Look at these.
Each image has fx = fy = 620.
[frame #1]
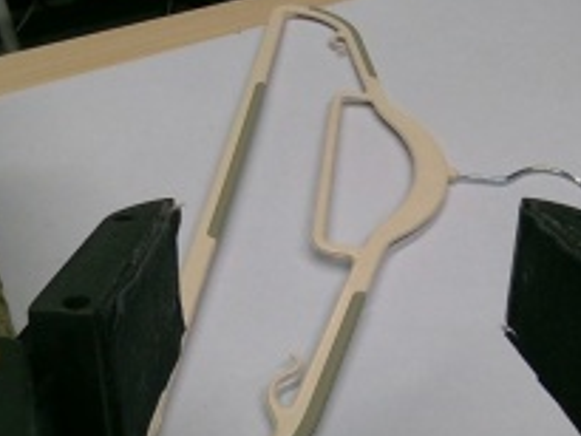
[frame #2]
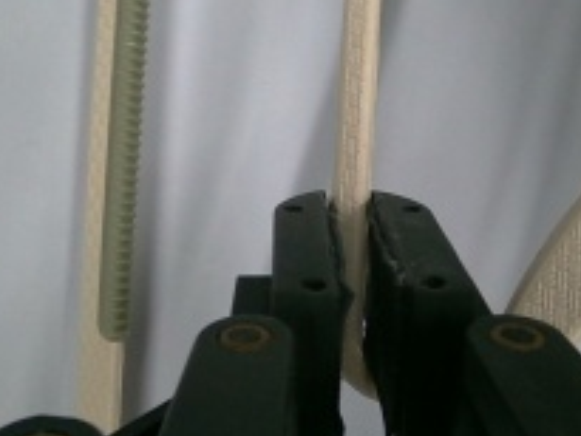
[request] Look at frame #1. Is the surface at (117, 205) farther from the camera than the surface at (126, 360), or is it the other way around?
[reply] the surface at (117, 205)
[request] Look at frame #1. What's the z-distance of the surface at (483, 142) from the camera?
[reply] 38.5 centimeters
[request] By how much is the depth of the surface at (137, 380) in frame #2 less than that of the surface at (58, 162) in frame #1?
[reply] 22.7 centimeters
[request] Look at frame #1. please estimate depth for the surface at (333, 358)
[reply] 26.0 centimeters
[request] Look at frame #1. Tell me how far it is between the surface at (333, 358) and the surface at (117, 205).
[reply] 15.2 centimeters
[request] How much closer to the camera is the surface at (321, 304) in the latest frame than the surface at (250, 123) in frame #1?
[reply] 31.8 centimeters
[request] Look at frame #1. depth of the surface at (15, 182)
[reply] 35.2 centimeters
